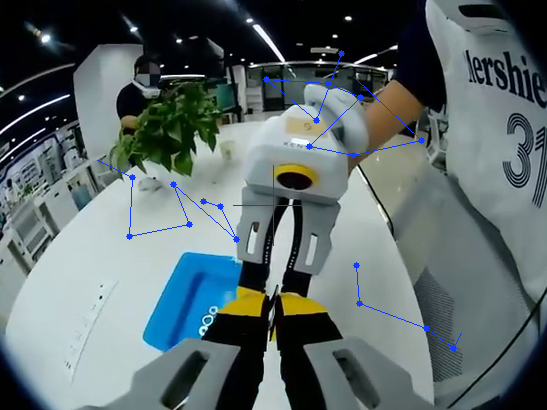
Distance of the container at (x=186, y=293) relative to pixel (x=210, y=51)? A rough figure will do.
~1869 mm
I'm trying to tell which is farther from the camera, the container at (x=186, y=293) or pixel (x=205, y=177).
pixel (x=205, y=177)
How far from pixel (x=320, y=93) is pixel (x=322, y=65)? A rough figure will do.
~6528 mm
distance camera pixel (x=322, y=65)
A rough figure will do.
~4768 mm
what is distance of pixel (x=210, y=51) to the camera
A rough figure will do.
~1258 mm
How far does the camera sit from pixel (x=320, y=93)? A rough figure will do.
~115 mm
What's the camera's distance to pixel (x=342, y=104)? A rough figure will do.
~109 mm
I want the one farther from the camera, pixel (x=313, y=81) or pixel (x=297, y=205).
pixel (x=313, y=81)
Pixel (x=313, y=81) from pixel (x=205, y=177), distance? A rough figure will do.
~6070 mm
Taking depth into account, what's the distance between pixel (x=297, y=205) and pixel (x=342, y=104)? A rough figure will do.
~90 mm
